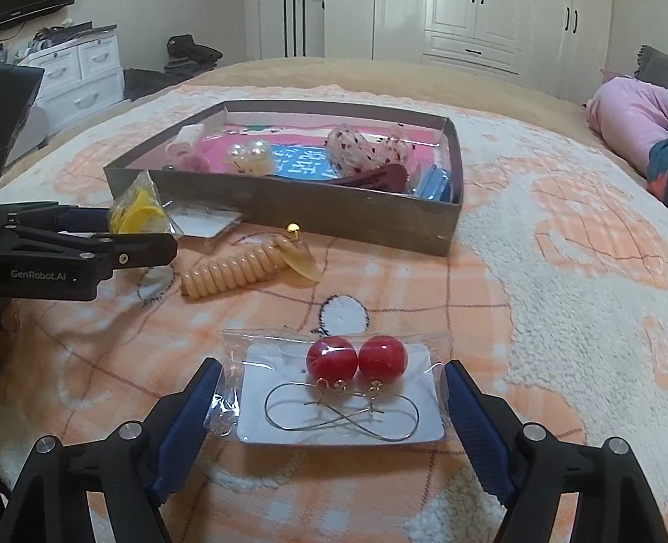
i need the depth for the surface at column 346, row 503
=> 3.5 in or so.
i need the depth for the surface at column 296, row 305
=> 6.6 in or so.
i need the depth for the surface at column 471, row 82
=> 39.1 in or so.
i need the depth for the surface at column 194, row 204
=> 9.0 in or so.
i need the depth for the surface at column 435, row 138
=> 13.9 in or so.
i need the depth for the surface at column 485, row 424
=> 2.9 in or so.
